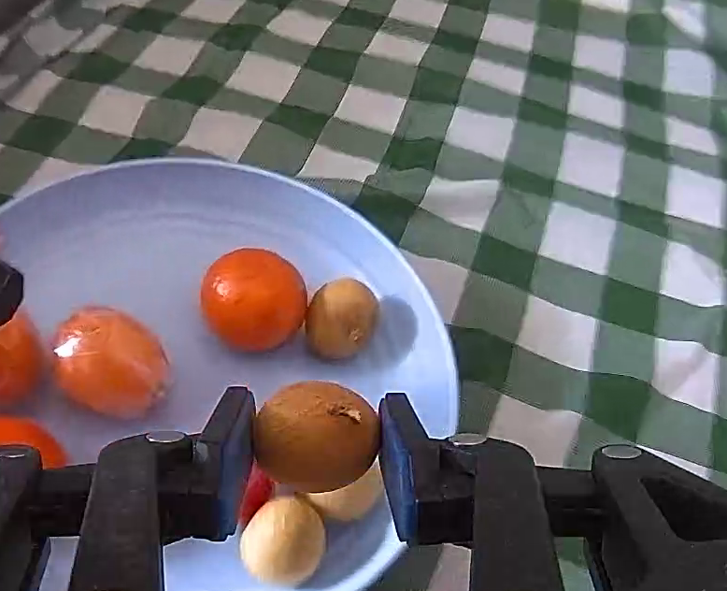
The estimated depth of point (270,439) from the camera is 5.0 inches.
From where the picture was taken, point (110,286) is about 10.2 inches away.
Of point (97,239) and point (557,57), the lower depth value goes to point (97,239).
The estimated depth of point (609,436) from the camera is 9.9 inches.
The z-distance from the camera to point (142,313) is 10.0 inches.
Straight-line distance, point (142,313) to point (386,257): 3.7 inches.
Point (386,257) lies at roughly 10.4 inches from the camera.
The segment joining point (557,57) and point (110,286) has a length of 12.0 inches.
